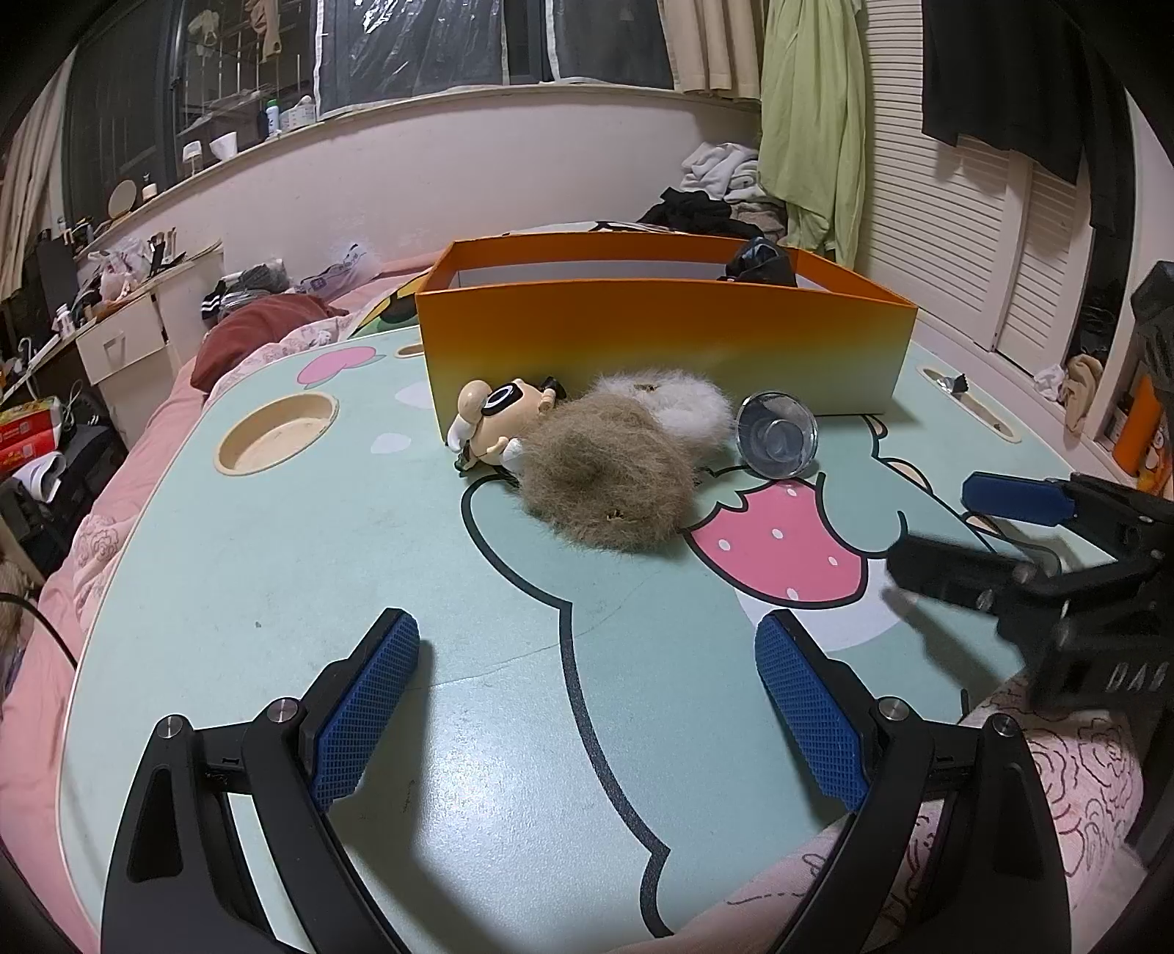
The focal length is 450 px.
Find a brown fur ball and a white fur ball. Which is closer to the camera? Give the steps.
Brown fur ball: at (610, 481), depth: about 13.0 cm
White fur ball: at (668, 397), depth: about 16.1 cm
Comparison: 13.0 < 16.1
Closer: brown fur ball
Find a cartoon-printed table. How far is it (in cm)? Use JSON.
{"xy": [294, 551], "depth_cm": 13.9}
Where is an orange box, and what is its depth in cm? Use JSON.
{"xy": [661, 346], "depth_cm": 16.5}
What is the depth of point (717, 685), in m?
0.106
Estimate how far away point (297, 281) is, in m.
1.121
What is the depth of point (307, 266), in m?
1.105
